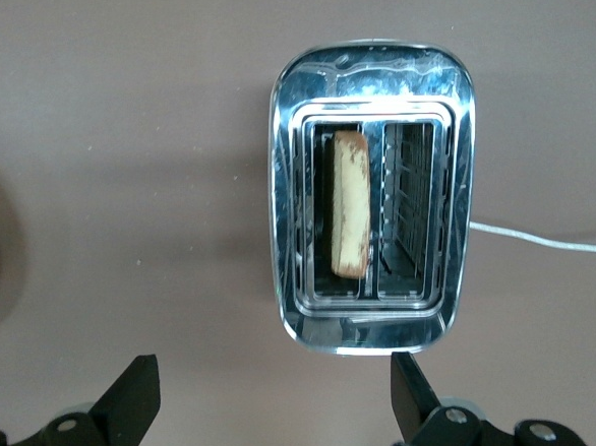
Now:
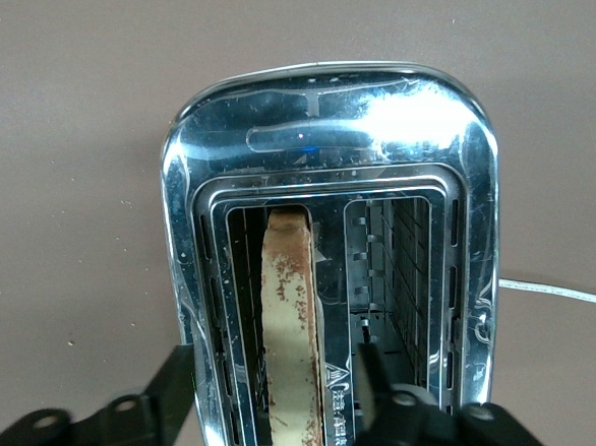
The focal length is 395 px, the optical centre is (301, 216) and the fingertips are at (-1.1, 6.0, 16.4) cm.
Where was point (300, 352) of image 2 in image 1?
[362, 191]
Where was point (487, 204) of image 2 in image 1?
[468, 129]
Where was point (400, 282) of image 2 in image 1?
[406, 202]
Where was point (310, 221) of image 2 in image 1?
[362, 134]
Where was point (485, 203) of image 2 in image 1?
[467, 128]
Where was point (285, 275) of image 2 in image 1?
[354, 150]
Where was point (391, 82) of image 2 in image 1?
[416, 52]
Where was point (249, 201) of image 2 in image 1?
[326, 120]
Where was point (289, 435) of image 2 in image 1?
[352, 240]
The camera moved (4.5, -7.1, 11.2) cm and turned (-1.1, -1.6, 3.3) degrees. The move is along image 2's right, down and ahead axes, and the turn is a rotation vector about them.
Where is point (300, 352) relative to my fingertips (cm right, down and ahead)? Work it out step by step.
Same point in image 1: (362, 191)
Lens distortion: small
With the camera's turn undone = (362, 191) rotated by (1.1, 1.6, -3.3) degrees = (372, 179)
Parallax in y = 179 - 352 = -173 px
Pixels from centre = 179 - 216 = -37 px
Depth = (focal length * move down - pixels from centre * move ahead) / parallax = (395 * (-7.1) - (-37) * 11.2) / (-173) = (-2804.5 - (-414.4)) / (-173) = -2390.1 / (-173) = 13.8 cm
Right of the camera = (x - centre x) * depth / focal length = (300 - 301) * 13.8 / 395 = 0.0 cm
Down from the camera = (y - centre y) * depth / focal length = (352 - 216) * 13.8 / 395 = 4.8 cm
From the fingertips = (right, down, depth) - fingertips = (0.0, 4.8, 13.8) - (-1.1, 6.0, 16.4) = (1.1, -1.2, -2.6) cm
Between the fingers? maybe
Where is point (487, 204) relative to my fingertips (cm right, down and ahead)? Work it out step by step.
Same point in image 1: (468, 129)
Lens distortion: small
With the camera's turn undone = (468, 129) rotated by (1.1, 1.6, -3.3) degrees = (476, 110)
Parallax in y = 110 - 204 = -94 px
Pixels from centre = 110 - 216 = -106 px
Depth = (focal length * move down - pixels from centre * move ahead) / parallax = (395 * (-7.1) - (-106) * 11.2) / (-94) = (-2804.5 - (-1187.2)) / (-94) = -1617.3 / (-94) = 17.2 cm
Right of the camera = (x - centre x) * depth / focal length = (487 - 301) * 17.2 / 395 = 8.1 cm
Down from the camera = (y - centre y) * depth / focal length = (204 - 216) * 17.2 / 395 = -0.5 cm
From the fingertips = (right, down, depth) - fingertips = (8.1, -0.5, 17.2) - (-1.1, 6.0, 16.4) = (9.2, -6.5, 0.8) cm
Between the fingers? no
